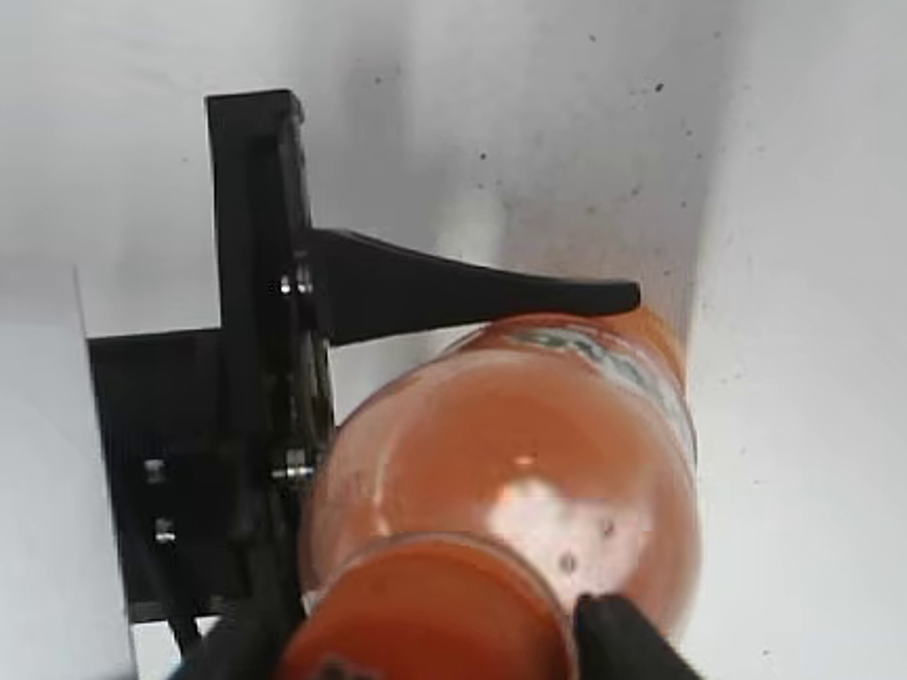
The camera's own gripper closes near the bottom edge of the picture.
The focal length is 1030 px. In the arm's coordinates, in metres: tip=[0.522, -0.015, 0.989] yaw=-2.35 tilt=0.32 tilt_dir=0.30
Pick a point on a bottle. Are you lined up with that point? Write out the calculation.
Bottle: pixel (513, 481)
Where the gripper would land: (432, 675)
Offset right in the picture ≈ 0.004 m
Offset up in the picture ≈ 0.016 m
Picture right, in the arm's axes = (cos(yaw), sin(yaw)) = (cos(-2.35), sin(-2.35)) = (-0.703, -0.711)
Picture up, in the arm's axes = (-sin(yaw), cos(yaw)) = (0.711, -0.703)
Move = offset right × picture right + offset up × picture up = 0.004 × (-0.703, -0.711) + 0.016 × (0.711, -0.703) = (0.009, -0.014) m
New position = tip + move = (0.522, -0.015) + (0.009, -0.014) = (0.531, -0.029) m
Distance to move = √(0.009² + (-0.014)²) = 0.017 m
Lined up (within 0.02 m)? 0.017 < 0.02, so yes
